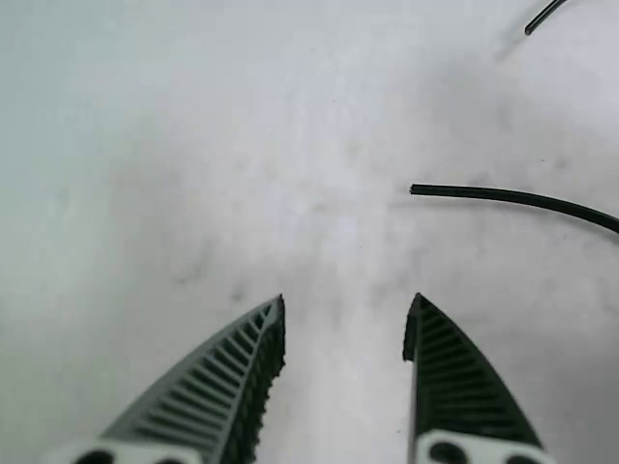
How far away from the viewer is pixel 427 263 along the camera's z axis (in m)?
0.17

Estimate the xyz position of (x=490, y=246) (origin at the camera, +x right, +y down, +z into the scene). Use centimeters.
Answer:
(7.1, 0.7, 16.3)

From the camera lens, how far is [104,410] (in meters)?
0.17

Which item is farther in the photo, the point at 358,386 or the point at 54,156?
the point at 54,156

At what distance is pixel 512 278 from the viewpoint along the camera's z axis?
0.16m

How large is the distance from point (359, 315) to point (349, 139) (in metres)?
0.07

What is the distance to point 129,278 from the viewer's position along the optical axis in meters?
0.18

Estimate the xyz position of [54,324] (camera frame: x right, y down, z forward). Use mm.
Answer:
(-100, 40, 180)

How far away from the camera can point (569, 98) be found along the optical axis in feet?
0.57

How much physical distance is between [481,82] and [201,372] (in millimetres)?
156

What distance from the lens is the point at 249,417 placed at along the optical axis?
3.54 inches

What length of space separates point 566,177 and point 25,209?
0.22m

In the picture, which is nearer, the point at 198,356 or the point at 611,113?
the point at 198,356

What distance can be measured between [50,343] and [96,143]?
0.09 meters

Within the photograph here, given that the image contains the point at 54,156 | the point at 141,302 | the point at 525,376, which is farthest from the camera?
the point at 54,156

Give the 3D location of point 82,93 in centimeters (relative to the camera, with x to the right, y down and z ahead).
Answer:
(-10.2, -6.3, 20.8)

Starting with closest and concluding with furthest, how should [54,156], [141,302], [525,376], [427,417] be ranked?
[427,417] → [525,376] → [141,302] → [54,156]

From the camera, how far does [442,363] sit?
0.10m

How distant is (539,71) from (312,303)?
130 mm

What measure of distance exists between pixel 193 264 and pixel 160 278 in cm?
1.5

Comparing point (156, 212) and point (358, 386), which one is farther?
point (156, 212)

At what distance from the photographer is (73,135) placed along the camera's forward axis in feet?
0.67

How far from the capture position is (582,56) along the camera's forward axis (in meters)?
0.18
